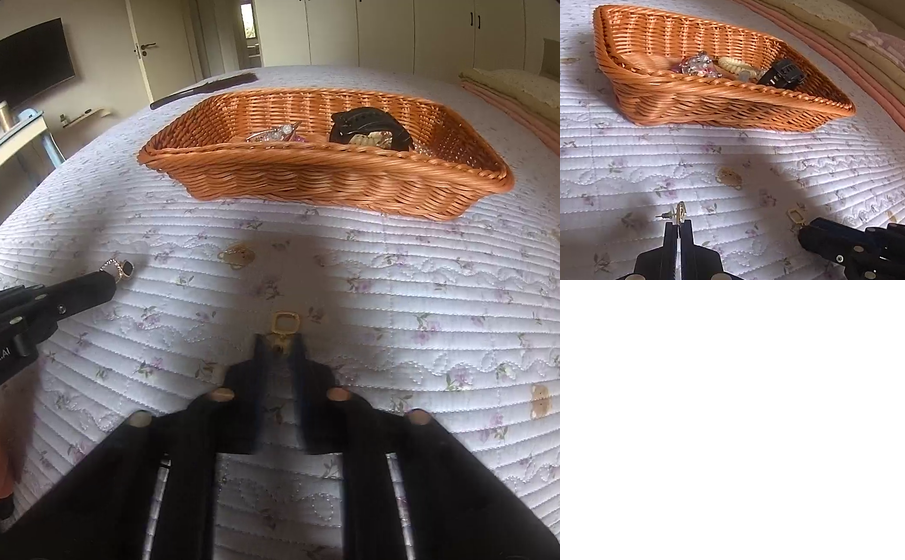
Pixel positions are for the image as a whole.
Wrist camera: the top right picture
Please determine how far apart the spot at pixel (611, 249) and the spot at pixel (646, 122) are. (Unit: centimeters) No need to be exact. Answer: about 11 cm
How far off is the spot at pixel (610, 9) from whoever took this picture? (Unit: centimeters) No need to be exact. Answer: about 24 cm
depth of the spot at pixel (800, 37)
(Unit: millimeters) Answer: about 1019 mm
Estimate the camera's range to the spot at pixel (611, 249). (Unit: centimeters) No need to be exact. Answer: about 12 cm
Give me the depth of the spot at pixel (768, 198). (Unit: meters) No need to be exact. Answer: about 0.20 m
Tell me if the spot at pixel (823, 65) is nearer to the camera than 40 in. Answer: yes
